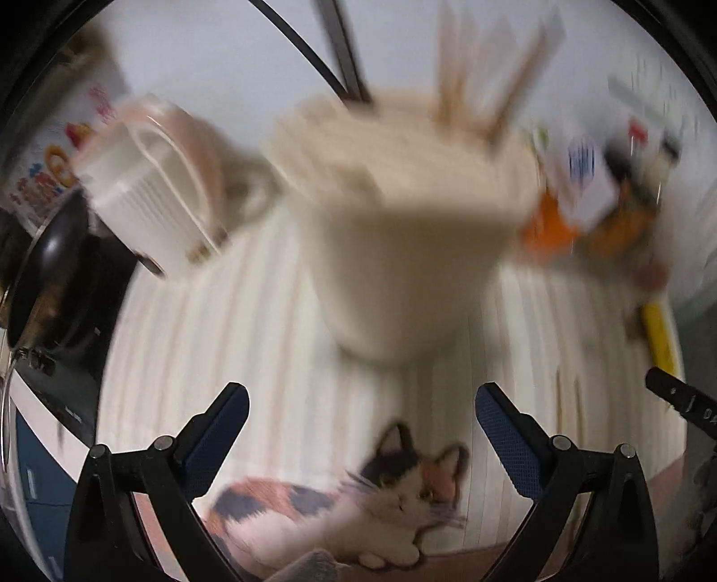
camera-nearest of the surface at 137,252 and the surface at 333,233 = surface at 333,233
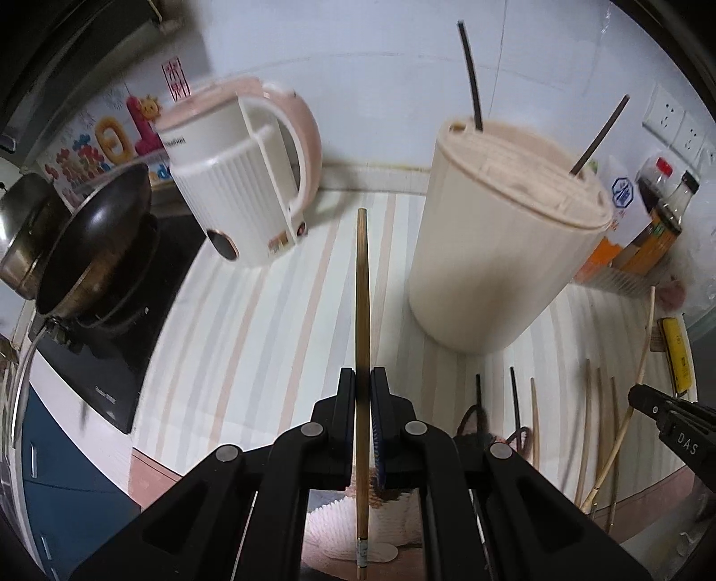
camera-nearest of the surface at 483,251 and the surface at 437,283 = surface at 483,251
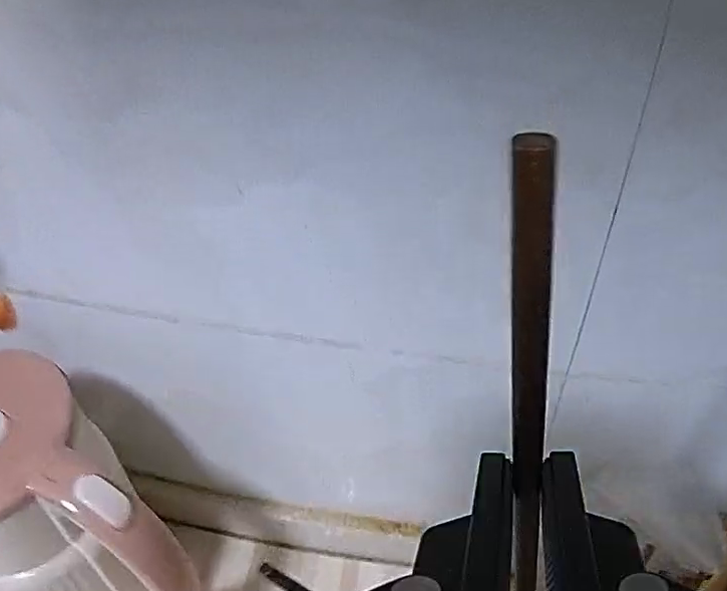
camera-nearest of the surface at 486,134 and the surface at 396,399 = surface at 486,134
